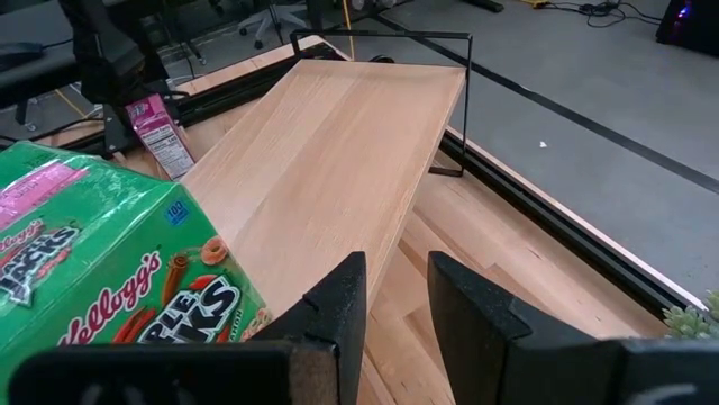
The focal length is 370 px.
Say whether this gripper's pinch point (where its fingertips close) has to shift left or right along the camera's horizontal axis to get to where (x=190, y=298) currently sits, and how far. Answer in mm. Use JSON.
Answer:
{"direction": "left", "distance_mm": 71}

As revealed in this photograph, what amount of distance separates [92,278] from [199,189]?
0.700 feet

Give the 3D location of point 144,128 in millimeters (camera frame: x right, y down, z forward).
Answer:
(-270, -90, 438)

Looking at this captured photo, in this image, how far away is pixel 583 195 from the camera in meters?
1.536

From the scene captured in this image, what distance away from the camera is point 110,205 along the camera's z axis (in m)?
0.102

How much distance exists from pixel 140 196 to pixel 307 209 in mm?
156

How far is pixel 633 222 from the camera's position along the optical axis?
4.621 ft

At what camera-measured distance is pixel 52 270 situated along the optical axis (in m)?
0.087

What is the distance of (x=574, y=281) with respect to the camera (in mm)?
348

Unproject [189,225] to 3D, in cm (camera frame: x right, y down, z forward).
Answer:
(-5.7, 0.7, 11.6)

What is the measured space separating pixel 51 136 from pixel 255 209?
68.3 cm

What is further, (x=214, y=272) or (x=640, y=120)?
(x=640, y=120)

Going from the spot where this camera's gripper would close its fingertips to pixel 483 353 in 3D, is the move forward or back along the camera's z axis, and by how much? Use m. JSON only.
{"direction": "back", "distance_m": 0.042}

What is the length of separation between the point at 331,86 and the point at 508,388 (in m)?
0.362

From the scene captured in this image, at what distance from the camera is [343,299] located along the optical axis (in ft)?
0.238

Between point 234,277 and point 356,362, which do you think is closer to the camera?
point 356,362

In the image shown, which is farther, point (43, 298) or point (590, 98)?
point (590, 98)

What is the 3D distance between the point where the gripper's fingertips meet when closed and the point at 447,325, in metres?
0.027

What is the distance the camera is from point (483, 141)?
187.6cm

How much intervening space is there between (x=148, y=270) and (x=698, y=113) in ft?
8.107

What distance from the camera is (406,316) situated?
1.157 ft

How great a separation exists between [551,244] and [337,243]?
0.840 feet

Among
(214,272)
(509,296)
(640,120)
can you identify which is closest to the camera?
(509,296)

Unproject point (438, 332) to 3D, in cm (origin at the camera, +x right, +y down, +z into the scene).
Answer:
(1.8, 3.3, 9.3)

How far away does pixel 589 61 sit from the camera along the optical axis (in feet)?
7.577

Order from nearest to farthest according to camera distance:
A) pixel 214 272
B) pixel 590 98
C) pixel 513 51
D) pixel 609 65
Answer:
pixel 214 272 < pixel 590 98 < pixel 609 65 < pixel 513 51

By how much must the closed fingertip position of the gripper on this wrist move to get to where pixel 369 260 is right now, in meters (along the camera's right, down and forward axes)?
(-0.009, 0.017, 0.115)
